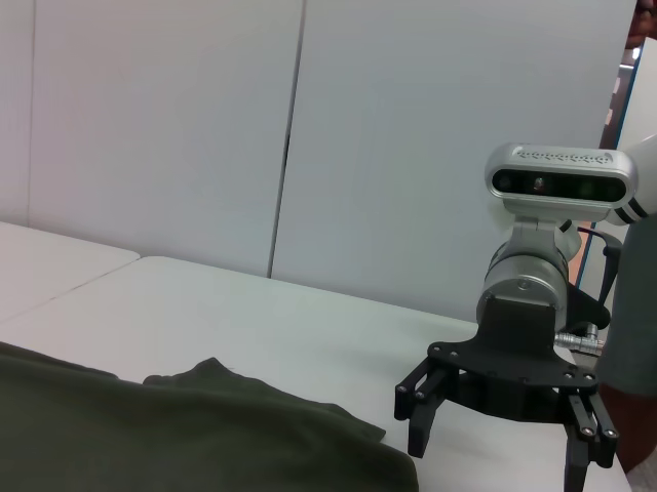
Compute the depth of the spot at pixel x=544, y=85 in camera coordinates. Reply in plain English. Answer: Approximately 77.5 cm.
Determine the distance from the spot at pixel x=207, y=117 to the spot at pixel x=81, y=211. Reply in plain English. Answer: I'd say 25.0 cm.
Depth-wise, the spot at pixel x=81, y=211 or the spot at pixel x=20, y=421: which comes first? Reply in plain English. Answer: That would be the spot at pixel x=20, y=421.
